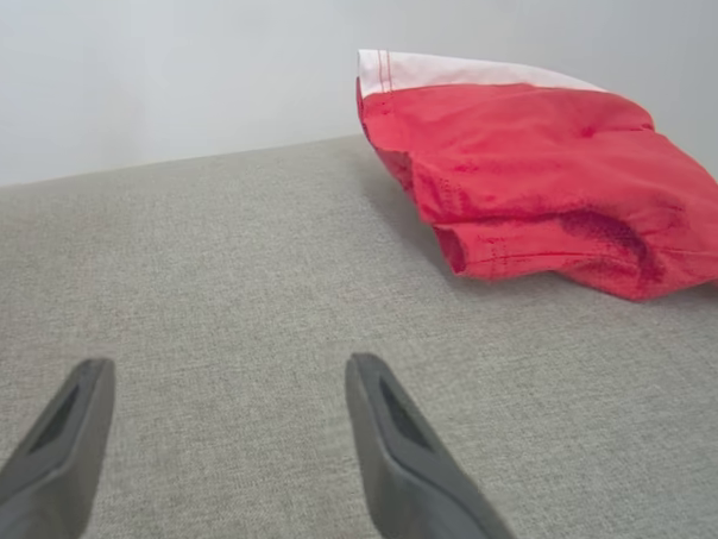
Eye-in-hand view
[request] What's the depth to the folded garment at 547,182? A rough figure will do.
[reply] 10 inches
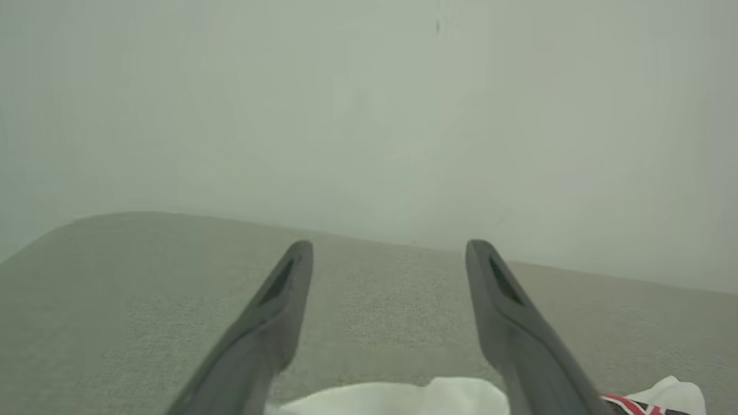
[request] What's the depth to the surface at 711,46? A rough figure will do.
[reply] 20 inches
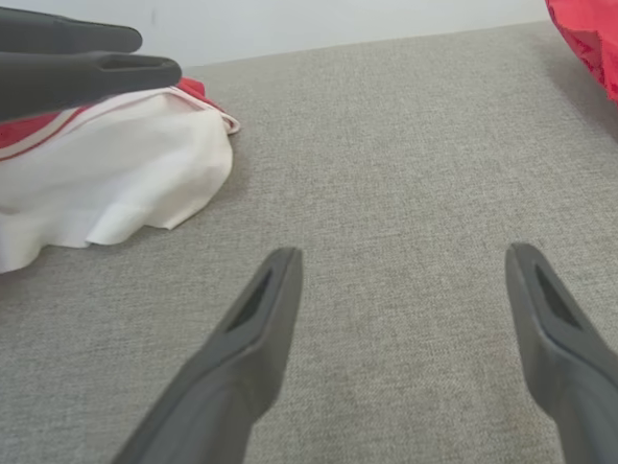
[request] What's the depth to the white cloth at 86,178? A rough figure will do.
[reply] 8 inches
